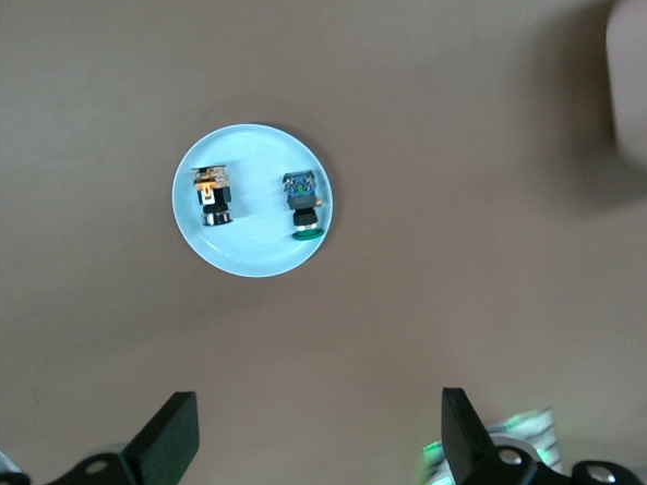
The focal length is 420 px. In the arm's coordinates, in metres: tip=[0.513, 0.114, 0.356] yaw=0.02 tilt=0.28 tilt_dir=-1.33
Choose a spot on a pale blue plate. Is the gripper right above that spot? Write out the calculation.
Pale blue plate: pixel (255, 245)
Going straight down, the gripper lands at: (319, 186)
Offset right in the image ≈ -0.083 m
Offset up in the image ≈ -0.074 m
Image right, in the arm's axes = (cos(yaw), sin(yaw)) = (cos(0.02), sin(0.02)) = (1.000, 0.020)
Image up, in the arm's axes = (-sin(yaw), cos(yaw)) = (-0.020, 1.000)
Move = offset right × image right + offset up × image up = -0.083 × (1.000, 0.020) + (-0.074) × (-0.020, 1.000) = (-0.082, -0.076) m
Goal = tip + move = (0.513, 0.114) + (-0.082, -0.076) = (0.431, 0.038) m
Length of the move = √((-0.082)² + (-0.076)²) = 0.112 m
Lined up (within 0.02 m)? 0.112 ≥ 0.02, so no
